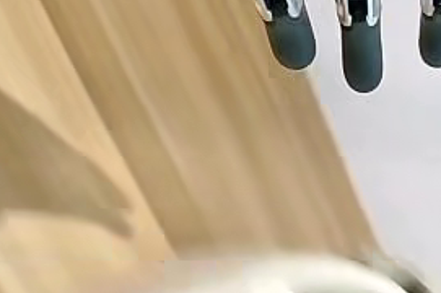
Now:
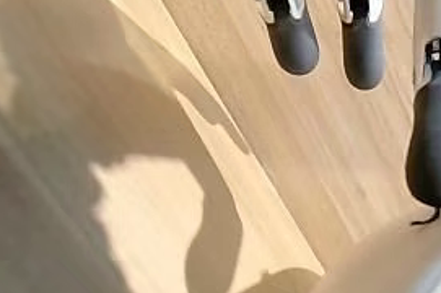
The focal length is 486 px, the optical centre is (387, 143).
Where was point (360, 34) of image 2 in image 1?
on the gripper
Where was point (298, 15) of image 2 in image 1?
on the gripper
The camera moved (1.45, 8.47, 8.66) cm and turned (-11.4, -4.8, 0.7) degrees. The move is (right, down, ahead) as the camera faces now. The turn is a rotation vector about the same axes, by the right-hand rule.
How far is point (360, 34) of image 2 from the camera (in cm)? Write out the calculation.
Same point in image 1: it moves with the camera, so can't triangulate
Depth ≈ 17.6 cm
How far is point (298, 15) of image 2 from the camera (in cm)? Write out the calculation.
Same point in image 1: it moves with the camera, so can't triangulate
Depth ≈ 16.4 cm
